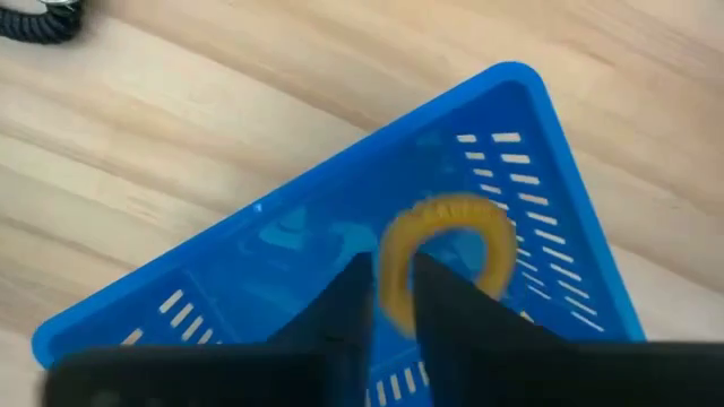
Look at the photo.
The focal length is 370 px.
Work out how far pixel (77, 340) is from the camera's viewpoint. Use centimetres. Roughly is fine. 11 cm
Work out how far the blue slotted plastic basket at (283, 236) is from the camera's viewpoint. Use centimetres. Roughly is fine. 15 cm
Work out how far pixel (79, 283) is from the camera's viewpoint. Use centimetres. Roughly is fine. 16 cm
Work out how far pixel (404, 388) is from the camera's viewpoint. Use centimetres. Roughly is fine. 16 cm
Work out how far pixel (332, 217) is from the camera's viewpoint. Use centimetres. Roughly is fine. 15 cm
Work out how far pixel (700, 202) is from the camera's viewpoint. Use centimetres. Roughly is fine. 16 cm
